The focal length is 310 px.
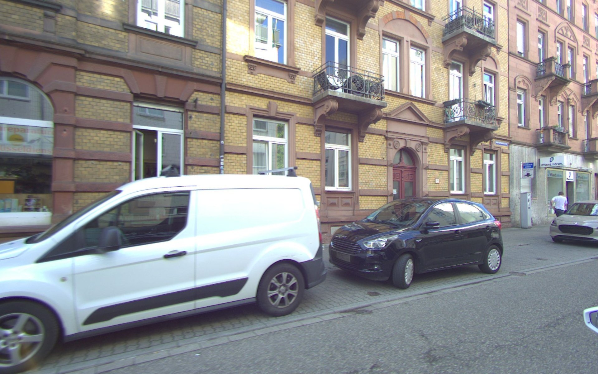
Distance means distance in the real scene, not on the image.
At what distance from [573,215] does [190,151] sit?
12.6 m

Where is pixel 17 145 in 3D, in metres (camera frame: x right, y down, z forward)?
(-6.35, -0.95, 6.86)

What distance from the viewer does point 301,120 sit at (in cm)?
960

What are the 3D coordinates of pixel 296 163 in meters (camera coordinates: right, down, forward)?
(-0.15, -0.76, 9.52)

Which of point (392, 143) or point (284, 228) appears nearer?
point (284, 228)

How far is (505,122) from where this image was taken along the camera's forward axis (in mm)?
15714

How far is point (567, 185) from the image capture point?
19.2m

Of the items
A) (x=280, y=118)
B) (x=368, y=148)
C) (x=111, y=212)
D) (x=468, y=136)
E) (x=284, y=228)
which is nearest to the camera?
(x=111, y=212)

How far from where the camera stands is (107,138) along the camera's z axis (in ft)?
23.2

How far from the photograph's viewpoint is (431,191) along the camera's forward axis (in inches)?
497

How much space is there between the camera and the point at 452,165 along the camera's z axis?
45.2 ft

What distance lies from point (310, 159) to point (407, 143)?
4.52 meters

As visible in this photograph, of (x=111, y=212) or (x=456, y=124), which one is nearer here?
(x=111, y=212)

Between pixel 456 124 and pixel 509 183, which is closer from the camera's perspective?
pixel 456 124

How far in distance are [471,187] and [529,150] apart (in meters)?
5.74

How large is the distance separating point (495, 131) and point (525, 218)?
5.01 metres

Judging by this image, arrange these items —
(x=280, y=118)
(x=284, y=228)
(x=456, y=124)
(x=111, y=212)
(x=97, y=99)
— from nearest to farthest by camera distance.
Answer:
(x=111, y=212), (x=284, y=228), (x=97, y=99), (x=280, y=118), (x=456, y=124)

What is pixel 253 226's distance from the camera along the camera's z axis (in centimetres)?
386

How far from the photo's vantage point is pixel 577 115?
19955mm

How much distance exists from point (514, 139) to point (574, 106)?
817 centimetres

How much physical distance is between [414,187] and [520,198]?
693 cm

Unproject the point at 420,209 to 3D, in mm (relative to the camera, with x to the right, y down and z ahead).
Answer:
(2372, 391, 6105)

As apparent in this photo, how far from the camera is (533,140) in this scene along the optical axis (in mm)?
17062
